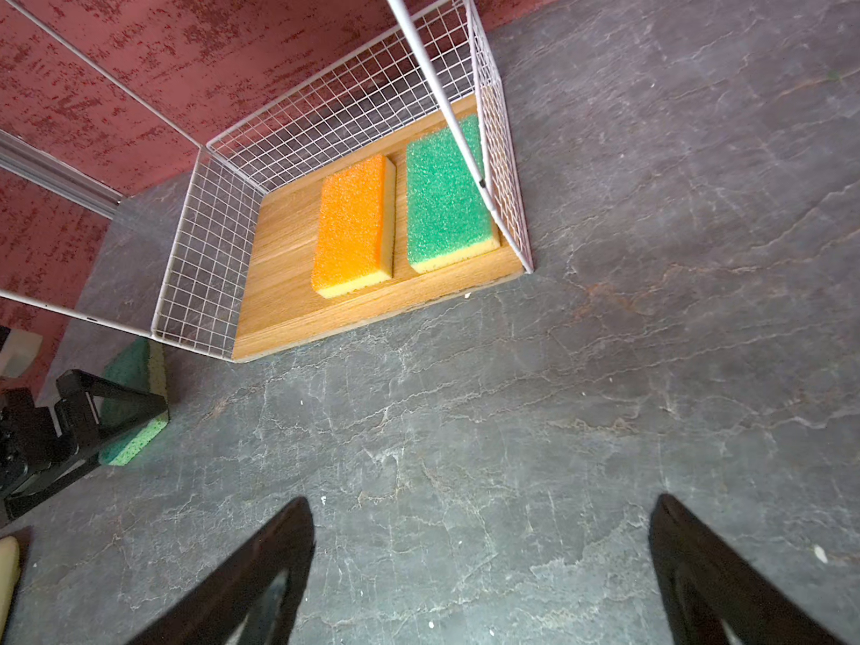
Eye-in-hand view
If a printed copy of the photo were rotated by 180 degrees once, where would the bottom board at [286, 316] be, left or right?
right
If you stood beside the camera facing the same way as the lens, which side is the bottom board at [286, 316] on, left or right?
left
